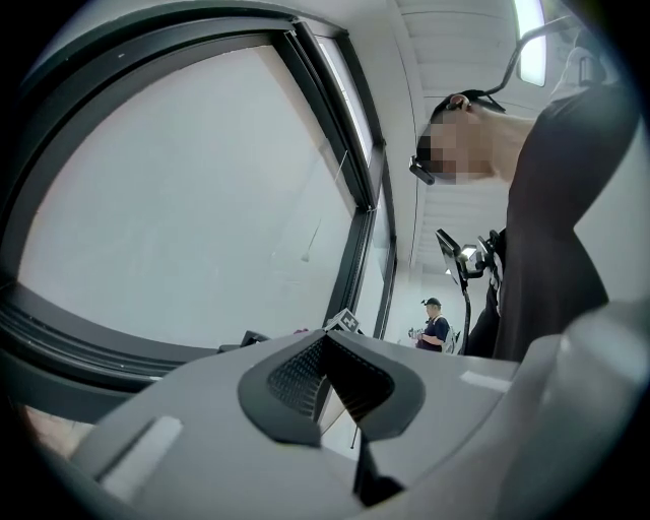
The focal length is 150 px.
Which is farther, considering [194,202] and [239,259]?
[239,259]

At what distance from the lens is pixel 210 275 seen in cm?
24.5

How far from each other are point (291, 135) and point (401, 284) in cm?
379.1

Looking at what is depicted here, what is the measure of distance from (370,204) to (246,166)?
686 millimetres

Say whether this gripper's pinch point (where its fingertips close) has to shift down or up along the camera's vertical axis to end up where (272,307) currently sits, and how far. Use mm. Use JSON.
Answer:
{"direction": "down", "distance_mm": 76}

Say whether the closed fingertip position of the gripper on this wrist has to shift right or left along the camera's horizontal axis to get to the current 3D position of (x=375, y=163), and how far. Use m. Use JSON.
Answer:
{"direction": "right", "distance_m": 0.398}

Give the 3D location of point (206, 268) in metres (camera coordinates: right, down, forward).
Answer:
(-0.215, 0.016, 0.237)

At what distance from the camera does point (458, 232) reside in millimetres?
2235

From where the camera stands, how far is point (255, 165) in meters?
0.293

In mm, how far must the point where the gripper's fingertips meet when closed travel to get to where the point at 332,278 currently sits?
590

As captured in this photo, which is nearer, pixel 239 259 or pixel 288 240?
pixel 239 259

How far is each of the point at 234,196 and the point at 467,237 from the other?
344.4 centimetres

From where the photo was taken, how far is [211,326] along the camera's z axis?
245 mm

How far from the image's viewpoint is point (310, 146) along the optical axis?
44.5 cm

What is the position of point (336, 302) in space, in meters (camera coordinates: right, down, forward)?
(0.051, 0.195, 0.683)

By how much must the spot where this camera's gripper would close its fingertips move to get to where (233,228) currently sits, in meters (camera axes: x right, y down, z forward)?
(-0.193, -0.117, 0.167)

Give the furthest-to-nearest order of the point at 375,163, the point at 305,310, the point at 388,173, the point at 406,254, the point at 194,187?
the point at 406,254 → the point at 388,173 → the point at 375,163 → the point at 305,310 → the point at 194,187

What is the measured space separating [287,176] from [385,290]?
2.844 metres

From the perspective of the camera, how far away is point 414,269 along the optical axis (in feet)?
11.582

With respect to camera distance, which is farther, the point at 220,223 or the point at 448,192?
the point at 448,192

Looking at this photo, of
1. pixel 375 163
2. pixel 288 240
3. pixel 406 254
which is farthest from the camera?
pixel 406 254

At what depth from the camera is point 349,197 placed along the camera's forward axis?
30.44 inches

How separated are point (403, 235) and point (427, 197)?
844 mm

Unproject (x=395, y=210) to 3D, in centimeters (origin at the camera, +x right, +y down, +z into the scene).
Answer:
(104.9, -73.3, 212.1)

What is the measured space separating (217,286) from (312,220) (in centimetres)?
35.5

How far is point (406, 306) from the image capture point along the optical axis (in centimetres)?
328.6

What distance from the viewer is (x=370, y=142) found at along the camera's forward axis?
47.25 inches
